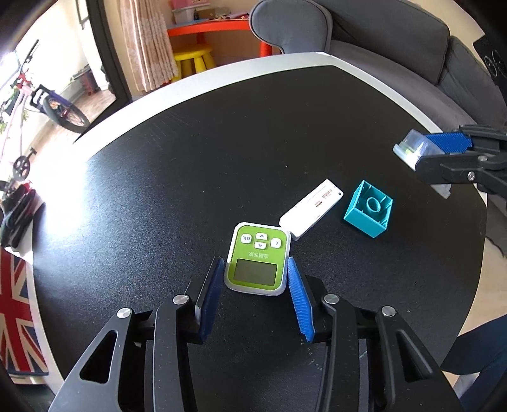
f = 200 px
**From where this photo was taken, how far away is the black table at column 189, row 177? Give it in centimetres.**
16.5

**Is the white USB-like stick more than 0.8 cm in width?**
Yep

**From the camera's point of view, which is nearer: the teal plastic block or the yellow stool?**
teal plastic block

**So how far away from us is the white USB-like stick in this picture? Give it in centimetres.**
13.8

